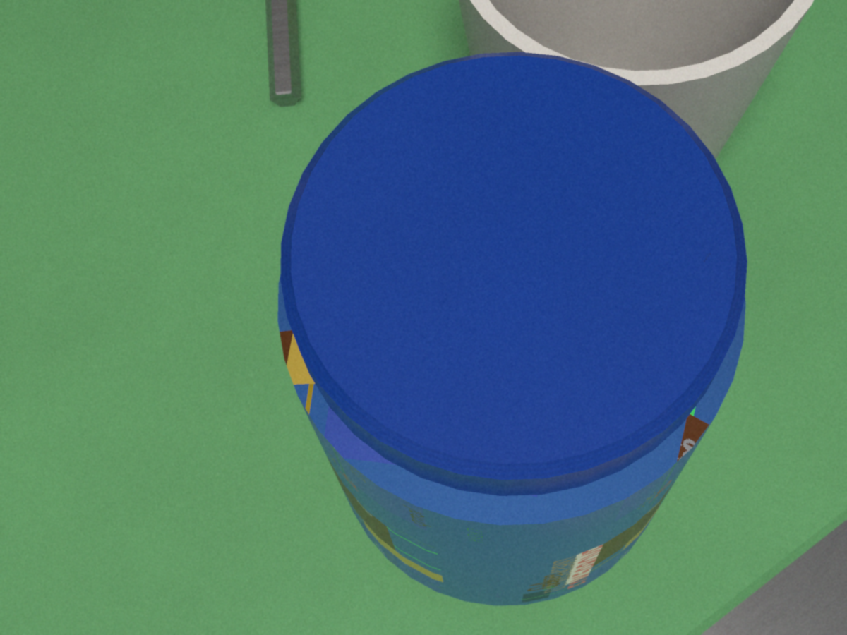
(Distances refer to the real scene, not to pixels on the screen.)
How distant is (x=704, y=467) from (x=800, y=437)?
0.025m

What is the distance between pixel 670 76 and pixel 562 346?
0.202ft

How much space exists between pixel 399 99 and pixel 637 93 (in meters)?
0.039

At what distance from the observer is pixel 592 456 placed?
18.6cm

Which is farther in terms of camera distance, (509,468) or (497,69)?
(497,69)

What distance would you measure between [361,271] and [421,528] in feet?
0.171

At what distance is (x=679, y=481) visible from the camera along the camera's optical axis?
30.6cm

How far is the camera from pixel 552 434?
0.186 metres

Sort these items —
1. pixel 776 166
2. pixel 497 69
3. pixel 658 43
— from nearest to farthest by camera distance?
pixel 497 69 → pixel 658 43 → pixel 776 166

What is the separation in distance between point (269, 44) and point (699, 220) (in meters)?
0.185

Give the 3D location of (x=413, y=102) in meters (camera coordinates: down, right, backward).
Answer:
(-0.036, -0.002, -0.208)

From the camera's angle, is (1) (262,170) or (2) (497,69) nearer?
(2) (497,69)

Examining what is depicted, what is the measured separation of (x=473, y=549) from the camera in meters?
0.227

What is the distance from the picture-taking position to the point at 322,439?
21.7 cm

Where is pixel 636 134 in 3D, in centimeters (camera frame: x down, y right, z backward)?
(-3.0, 3.5, -20.4)

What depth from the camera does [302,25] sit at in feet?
1.174

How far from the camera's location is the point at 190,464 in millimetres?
313

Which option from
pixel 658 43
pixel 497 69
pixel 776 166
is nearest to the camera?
pixel 497 69

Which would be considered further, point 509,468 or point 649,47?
point 649,47

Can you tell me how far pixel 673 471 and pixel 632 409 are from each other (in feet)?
0.106

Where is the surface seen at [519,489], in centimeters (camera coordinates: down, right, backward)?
(2.7, 1.5, -19.3)

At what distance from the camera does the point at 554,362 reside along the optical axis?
0.190m

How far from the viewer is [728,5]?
28.1cm
